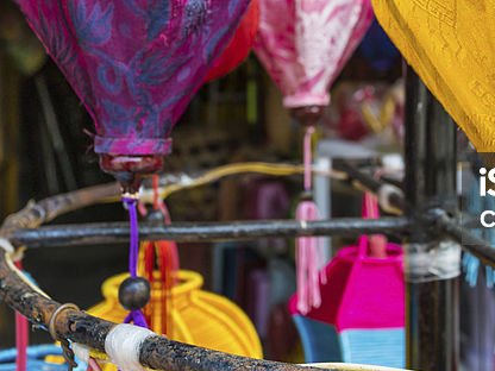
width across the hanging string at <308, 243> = 2.1 centimeters.
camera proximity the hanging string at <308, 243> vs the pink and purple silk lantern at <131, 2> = The pink and purple silk lantern.
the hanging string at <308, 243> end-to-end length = 16.0 centimeters.
